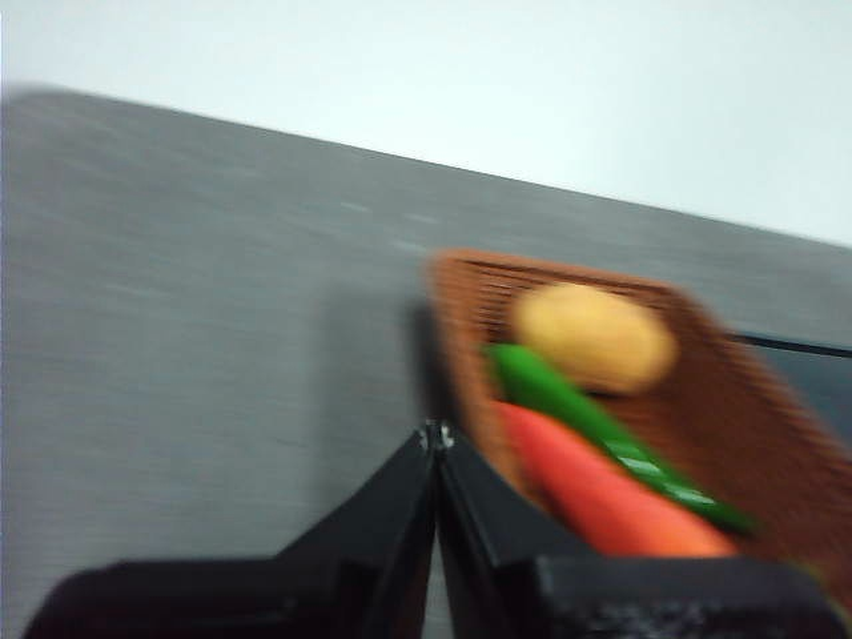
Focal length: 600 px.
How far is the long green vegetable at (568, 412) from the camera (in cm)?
30.3
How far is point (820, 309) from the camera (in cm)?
64.8
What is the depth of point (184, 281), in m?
0.385
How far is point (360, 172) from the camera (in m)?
0.656
